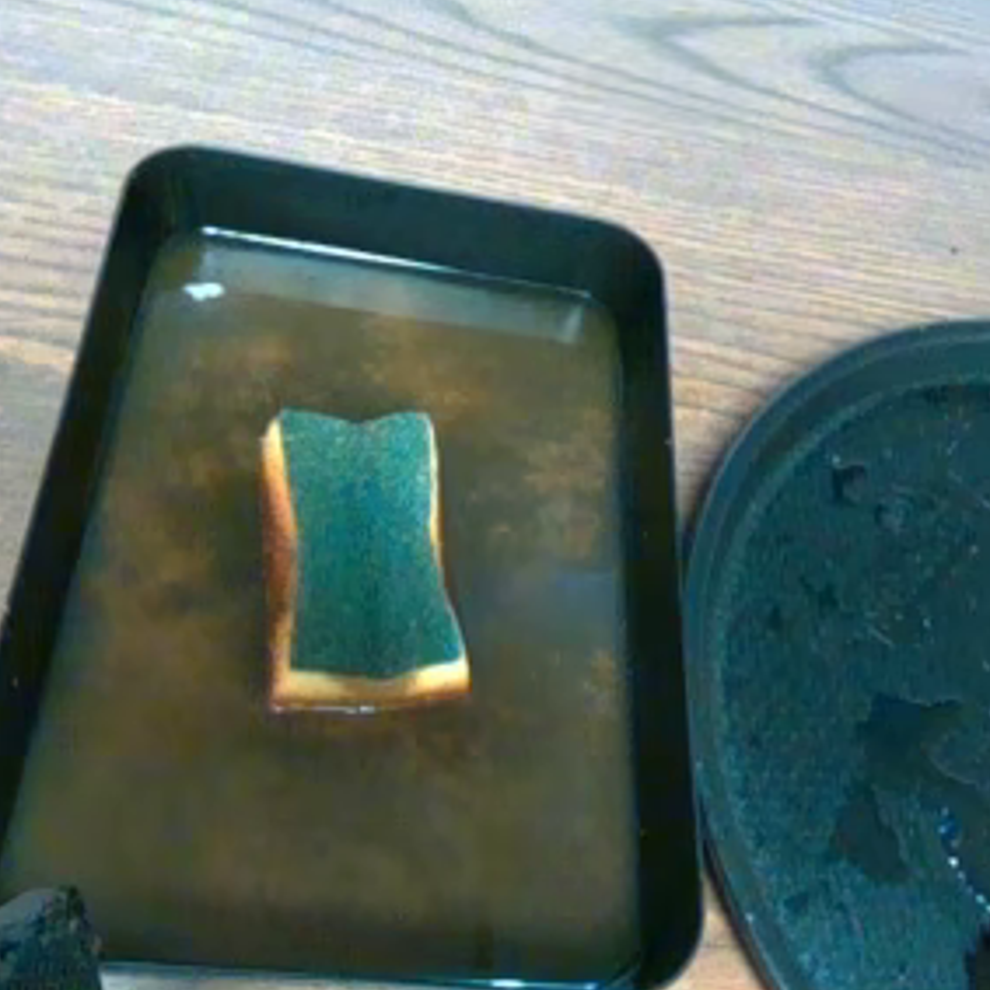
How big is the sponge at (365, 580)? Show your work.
Real span ≈ 8.8 cm
Endpoints: (360, 425), (370, 709)
Span in pixels = sqrt((370 - 360)^2 + (709 - 425)^2) = 284 px
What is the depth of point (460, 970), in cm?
30.6
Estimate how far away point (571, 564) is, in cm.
37.9
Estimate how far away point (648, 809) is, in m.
0.335
